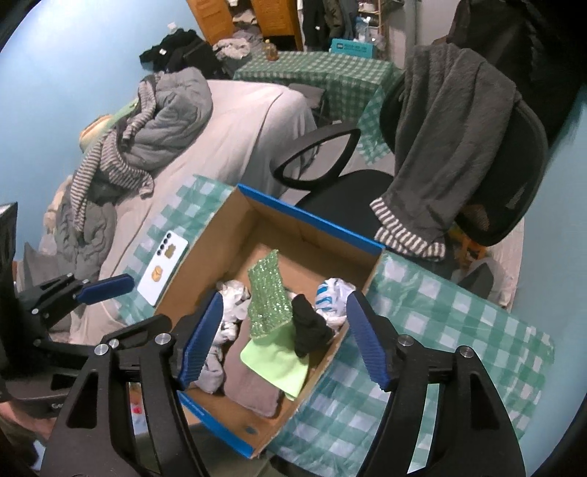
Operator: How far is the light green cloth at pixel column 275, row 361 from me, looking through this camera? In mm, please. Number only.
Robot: 280
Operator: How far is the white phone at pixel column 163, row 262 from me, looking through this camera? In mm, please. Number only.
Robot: 425
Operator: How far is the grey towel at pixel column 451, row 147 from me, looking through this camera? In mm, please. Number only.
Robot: 375
